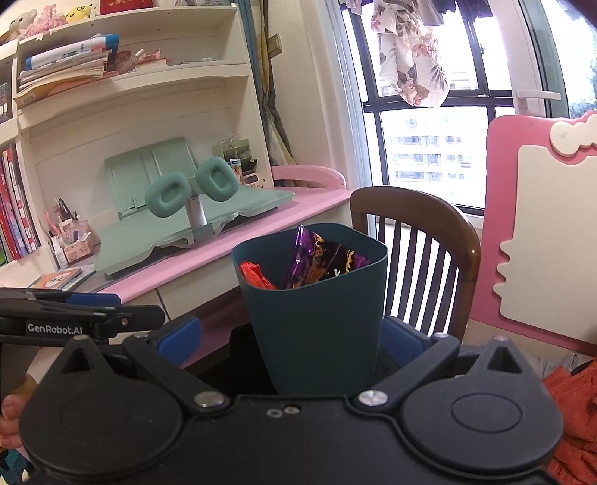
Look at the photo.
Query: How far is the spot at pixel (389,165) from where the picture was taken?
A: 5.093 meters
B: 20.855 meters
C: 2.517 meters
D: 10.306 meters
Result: C
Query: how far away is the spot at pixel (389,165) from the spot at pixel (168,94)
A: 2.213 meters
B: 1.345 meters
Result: A
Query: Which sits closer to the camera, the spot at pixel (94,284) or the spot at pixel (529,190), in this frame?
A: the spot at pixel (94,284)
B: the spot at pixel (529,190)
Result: B
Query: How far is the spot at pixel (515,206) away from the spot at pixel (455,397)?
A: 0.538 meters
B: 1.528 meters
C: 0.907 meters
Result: A
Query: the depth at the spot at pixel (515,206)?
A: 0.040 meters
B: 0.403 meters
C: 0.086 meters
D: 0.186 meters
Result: B
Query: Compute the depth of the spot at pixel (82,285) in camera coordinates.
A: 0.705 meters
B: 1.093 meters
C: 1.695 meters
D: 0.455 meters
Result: D
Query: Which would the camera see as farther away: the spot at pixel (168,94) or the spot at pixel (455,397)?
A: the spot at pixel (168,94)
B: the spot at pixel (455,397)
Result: A
